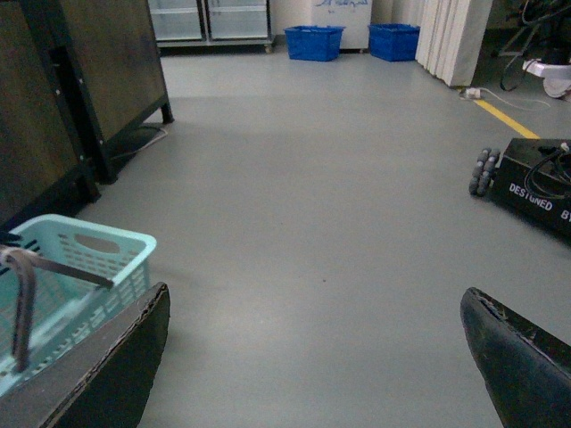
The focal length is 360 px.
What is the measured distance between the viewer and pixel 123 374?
75 millimetres

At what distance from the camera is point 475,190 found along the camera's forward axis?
1145 mm

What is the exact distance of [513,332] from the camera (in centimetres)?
7.8

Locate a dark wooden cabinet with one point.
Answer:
[79,98]

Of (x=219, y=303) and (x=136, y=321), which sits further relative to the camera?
(x=219, y=303)

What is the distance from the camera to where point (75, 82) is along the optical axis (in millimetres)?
1054

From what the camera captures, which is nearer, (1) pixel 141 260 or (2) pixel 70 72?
(1) pixel 141 260

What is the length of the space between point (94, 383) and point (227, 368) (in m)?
0.654

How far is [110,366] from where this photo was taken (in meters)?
0.070

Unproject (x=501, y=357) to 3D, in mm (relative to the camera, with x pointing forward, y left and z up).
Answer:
(82, -51, -33)

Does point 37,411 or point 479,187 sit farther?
point 479,187

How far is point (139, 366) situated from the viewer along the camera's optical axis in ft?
0.267

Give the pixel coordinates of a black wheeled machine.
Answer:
(534, 182)

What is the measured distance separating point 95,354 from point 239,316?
725 mm

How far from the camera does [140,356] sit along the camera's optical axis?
8.1 centimetres

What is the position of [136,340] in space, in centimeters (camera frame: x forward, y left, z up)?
(7.9, 3.3, -2.7)

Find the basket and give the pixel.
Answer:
(79, 267)

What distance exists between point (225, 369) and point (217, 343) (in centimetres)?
6.1

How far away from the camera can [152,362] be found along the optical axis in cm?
8.7

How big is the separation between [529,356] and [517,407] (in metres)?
0.014
